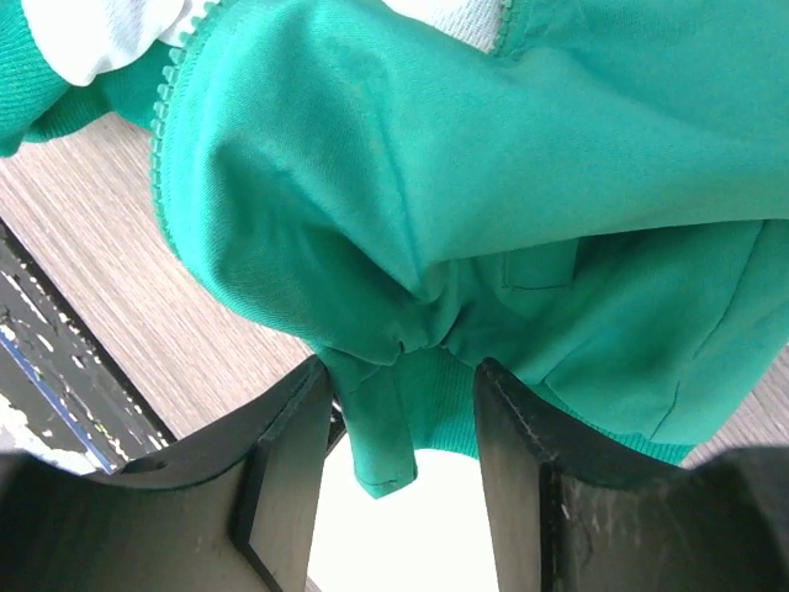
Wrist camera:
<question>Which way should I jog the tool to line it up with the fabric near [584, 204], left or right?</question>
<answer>Right</answer>
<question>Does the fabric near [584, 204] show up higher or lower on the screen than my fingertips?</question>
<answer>Higher</answer>
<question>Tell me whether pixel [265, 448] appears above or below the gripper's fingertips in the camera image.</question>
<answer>Below</answer>
